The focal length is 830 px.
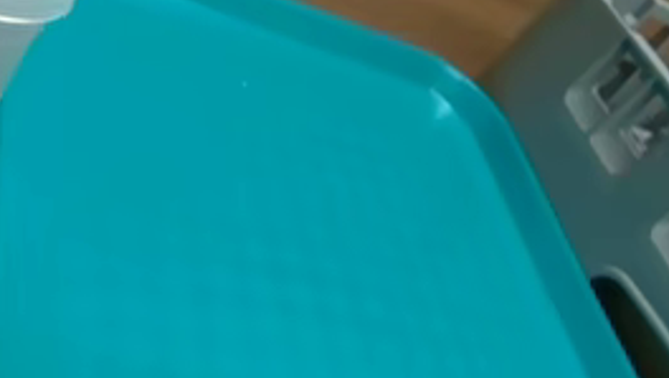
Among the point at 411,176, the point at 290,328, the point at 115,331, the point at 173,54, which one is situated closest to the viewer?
the point at 115,331

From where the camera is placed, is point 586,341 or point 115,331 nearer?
point 115,331

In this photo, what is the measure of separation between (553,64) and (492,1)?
219 millimetres

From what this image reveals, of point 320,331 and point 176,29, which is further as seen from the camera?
point 176,29

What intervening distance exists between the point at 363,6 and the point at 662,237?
238 mm

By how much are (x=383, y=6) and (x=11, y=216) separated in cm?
35.5

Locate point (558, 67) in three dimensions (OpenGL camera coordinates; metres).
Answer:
(0.124, 0.069, -0.481)

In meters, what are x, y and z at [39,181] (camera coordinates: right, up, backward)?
(-0.104, 0.003, -0.280)

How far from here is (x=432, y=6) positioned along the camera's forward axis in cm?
60.7

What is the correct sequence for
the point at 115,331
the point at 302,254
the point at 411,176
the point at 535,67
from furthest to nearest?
the point at 535,67, the point at 411,176, the point at 302,254, the point at 115,331

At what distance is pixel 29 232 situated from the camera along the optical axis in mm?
263

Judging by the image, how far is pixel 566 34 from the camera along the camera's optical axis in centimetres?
48.2

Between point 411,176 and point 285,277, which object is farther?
point 411,176

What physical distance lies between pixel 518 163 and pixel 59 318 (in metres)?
0.300

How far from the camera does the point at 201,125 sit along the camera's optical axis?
13.97 inches

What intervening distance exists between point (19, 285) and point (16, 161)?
0.053 metres

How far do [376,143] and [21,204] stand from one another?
20.3 cm

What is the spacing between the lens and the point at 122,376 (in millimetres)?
249

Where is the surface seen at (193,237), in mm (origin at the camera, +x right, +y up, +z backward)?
(-54, -18, -308)

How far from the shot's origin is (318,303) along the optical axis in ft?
1.057

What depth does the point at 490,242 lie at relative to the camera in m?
0.424

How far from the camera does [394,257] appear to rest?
0.370 metres

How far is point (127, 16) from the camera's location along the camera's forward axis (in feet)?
1.243
